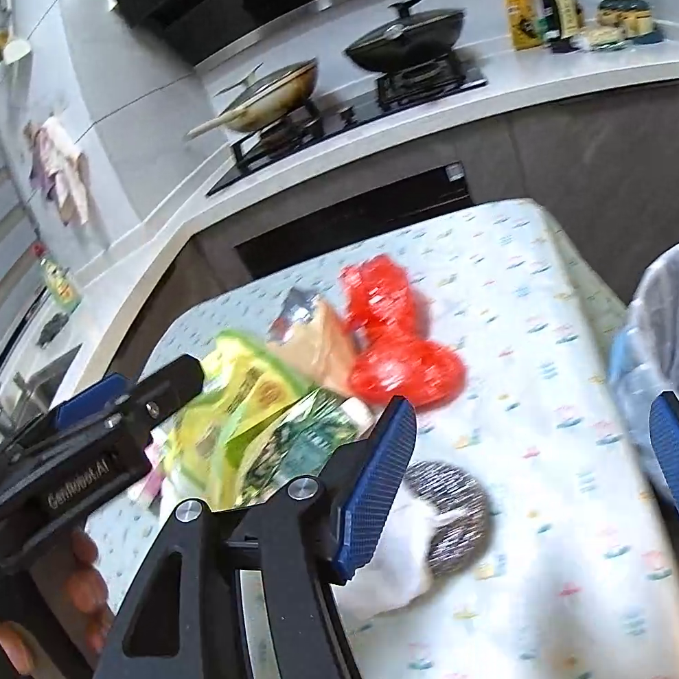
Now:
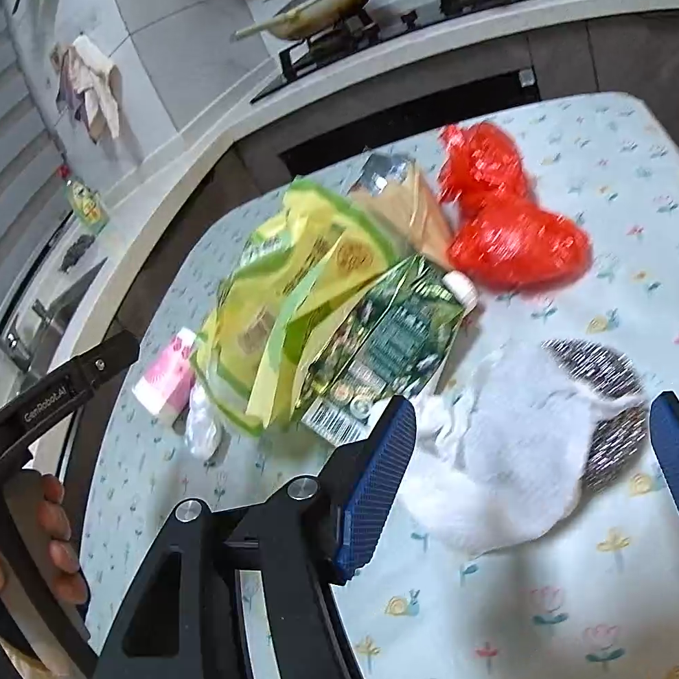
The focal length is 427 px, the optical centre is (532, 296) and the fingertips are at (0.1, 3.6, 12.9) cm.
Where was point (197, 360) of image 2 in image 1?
[164, 464]
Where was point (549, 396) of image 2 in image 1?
[401, 506]
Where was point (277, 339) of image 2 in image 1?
[221, 453]
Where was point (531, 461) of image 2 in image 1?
[392, 551]
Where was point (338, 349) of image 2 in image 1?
[265, 462]
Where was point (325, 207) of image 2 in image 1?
[247, 354]
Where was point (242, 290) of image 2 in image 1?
[193, 415]
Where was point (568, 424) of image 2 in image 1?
[412, 528]
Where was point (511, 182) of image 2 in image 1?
[400, 315]
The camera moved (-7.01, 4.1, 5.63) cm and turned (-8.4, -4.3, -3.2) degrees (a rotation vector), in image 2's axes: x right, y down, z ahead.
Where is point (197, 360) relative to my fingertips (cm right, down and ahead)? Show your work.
Match in image 1: (164, 464)
Lens distortion: too large to triangulate
Depth ≈ 18.4 cm
Right of the camera ≈ -19.0 cm
Down from the camera ≈ 3.7 cm
Offset = (right, down, depth) - fingertips = (-19.0, 3.7, 18.4) - (0.1, 3.6, 12.9) = (-19.1, 0.1, 5.5) cm
Between the fingers? no
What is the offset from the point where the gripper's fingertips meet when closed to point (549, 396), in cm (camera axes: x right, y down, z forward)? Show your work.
Match in image 1: (401, 506)
Lens distortion: too large to triangulate
Depth ≈ 17.5 cm
Right of the camera = (x - centre x) · depth / focal length = (549 - 532) · 17.5 / 427 = 0.7 cm
Down from the camera = (y - centre y) · depth / focal length = (396 - 296) · 17.5 / 427 = 4.1 cm
Offset = (right, down, depth) - fingertips = (0.7, 4.1, 17.5) - (0.1, 3.6, 12.9) = (0.6, 0.5, 4.6) cm
Between the fingers? no
